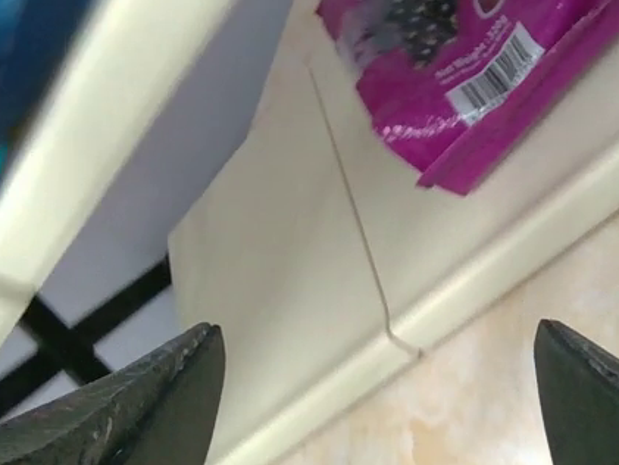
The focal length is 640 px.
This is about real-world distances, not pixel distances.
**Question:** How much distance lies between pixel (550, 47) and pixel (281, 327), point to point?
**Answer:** Approx. 26.1 centimeters

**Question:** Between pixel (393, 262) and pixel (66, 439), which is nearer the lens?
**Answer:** Pixel (66, 439)

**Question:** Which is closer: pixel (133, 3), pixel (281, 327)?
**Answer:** Pixel (133, 3)

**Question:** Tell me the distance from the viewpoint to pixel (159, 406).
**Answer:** Approx. 11.1 centimeters

